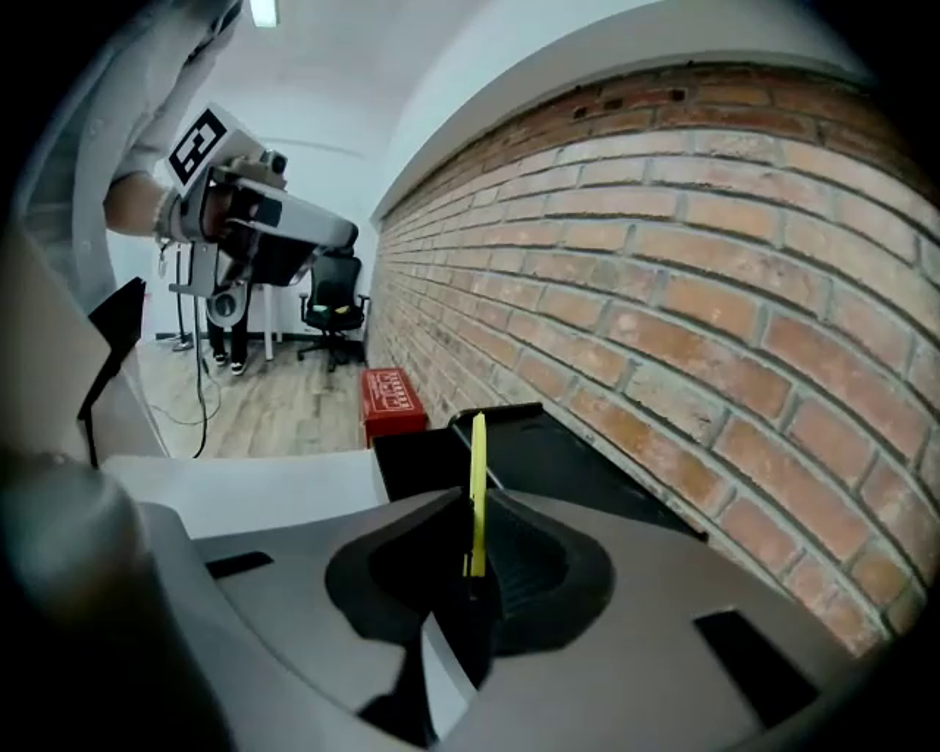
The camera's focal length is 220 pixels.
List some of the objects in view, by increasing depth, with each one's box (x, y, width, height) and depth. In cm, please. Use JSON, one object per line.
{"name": "black tray", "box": [373, 402, 333, 138], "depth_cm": 20.9}
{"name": "red box", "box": [361, 369, 66, 77], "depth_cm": 72.8}
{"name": "black office chair", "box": [297, 250, 73, 122], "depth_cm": 187.8}

